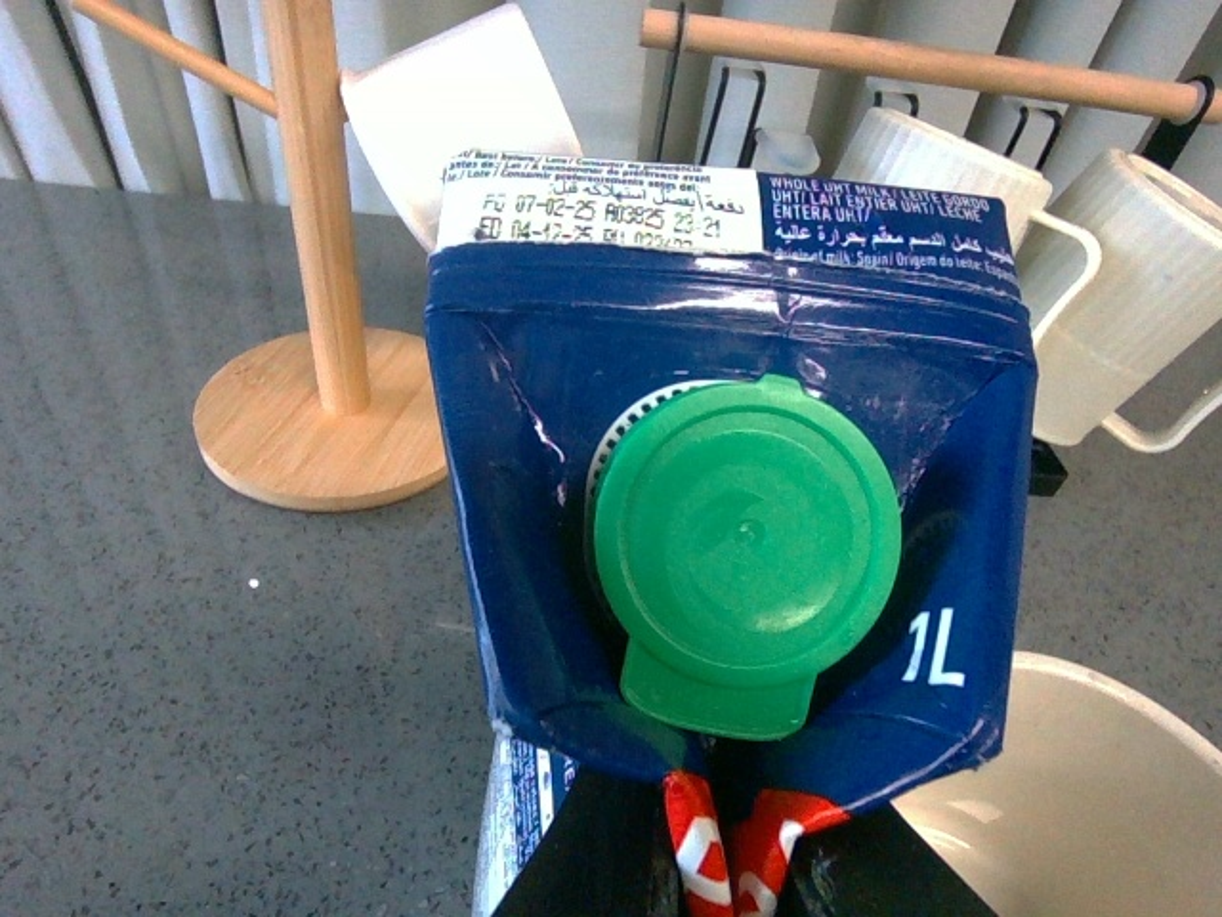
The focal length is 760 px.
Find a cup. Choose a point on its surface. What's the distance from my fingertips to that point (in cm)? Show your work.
Where the fingertips would meet: at (678, 631), depth ≈ 10.2 cm
Cup: at (1110, 339), depth ≈ 29.5 cm
Ahead = object depth - fingertip depth = 29.5 - 10.2 = 19.3 cm
Right of the fingertips ≈ 18.6 cm
Down from the fingertips ≈ -7.3 cm
Total distance = √(ahead² + right² + down²) = √(19.3² + 18.6² + (-7.3)²) = 27.8 cm
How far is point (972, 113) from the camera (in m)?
0.36
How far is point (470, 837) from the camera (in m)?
0.22
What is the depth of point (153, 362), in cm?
37.9
